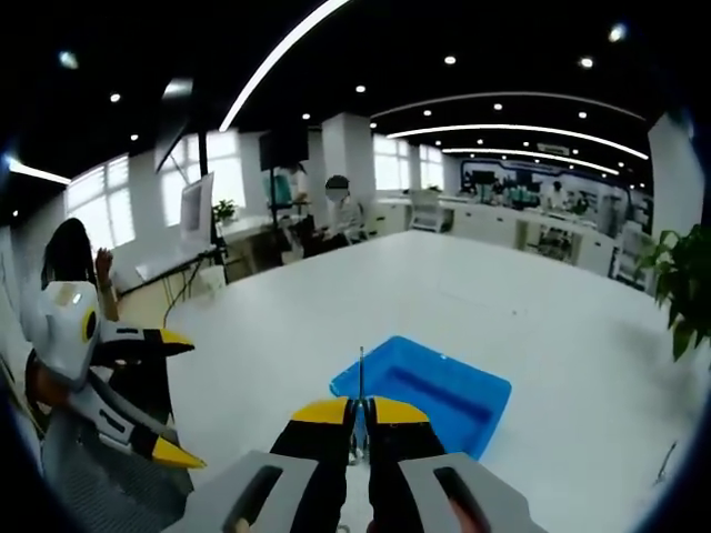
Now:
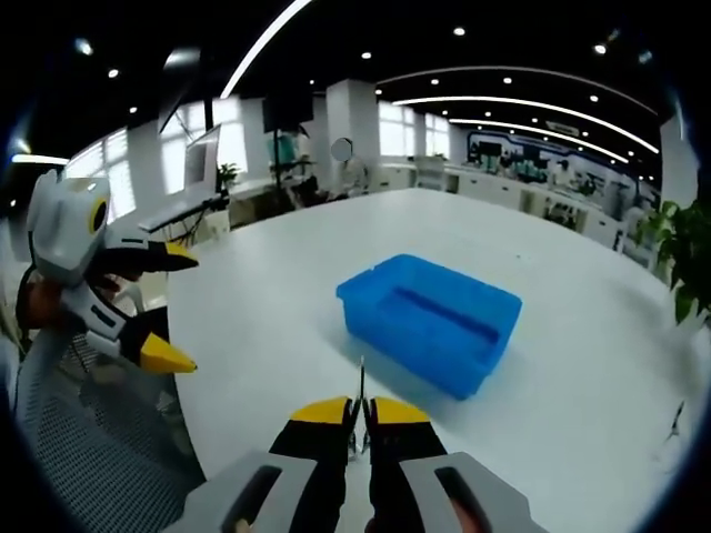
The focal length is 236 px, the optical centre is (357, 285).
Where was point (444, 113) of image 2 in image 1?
[438, 144]
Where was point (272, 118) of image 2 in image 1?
[268, 157]
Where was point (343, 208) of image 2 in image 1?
[338, 259]
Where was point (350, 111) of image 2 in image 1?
[345, 146]
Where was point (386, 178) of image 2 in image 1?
[381, 213]
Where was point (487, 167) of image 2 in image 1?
[481, 196]
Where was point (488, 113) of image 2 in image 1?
[480, 141]
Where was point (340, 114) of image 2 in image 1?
[336, 150]
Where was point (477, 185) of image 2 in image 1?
[471, 219]
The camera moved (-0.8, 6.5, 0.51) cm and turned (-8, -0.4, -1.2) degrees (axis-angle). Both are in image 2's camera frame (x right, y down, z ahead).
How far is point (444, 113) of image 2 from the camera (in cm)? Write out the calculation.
In image 1: (438, 144)
Lens distortion: too large to triangulate
Estimated depth ≈ 479.3 cm
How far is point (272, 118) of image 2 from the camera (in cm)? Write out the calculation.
In image 1: (268, 157)
Lens distortion: too large to triangulate
Estimated depth ≈ 146.6 cm
